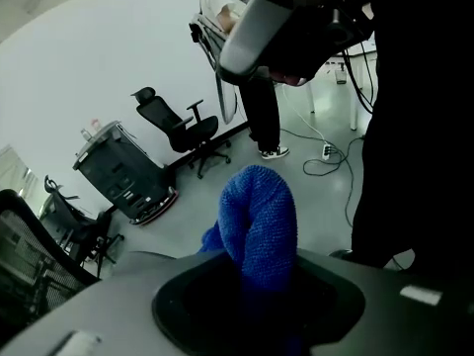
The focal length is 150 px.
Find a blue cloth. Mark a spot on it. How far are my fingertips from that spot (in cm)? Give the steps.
Where the fingertips would meet: pixel (266, 244), depth ≈ 11.0 cm
Blue cloth: pixel (257, 225), depth ≈ 8.7 cm
Ahead = object depth - fingertip depth = 8.7 - 11.0 = -2.3 cm
Right of the fingertips ≈ -0.7 cm
Down from the fingertips ≈ -2.4 cm
Total distance = √(ahead² + right² + down²) = √((-2.3)² + (-0.7)² + (-2.4)²) = 3.4 cm
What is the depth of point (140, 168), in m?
1.263
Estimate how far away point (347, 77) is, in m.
2.193
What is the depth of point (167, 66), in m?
1.351
